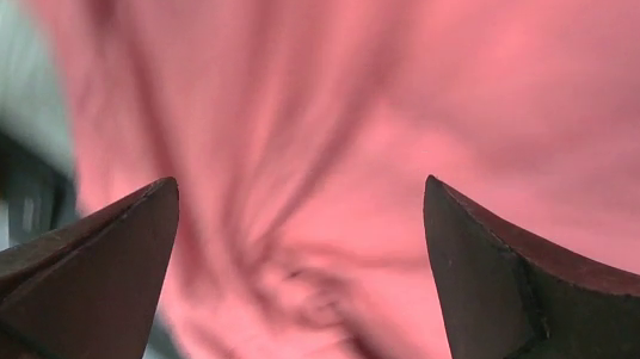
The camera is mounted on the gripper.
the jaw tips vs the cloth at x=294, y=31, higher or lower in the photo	lower
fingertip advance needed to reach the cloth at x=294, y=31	10 centimetres
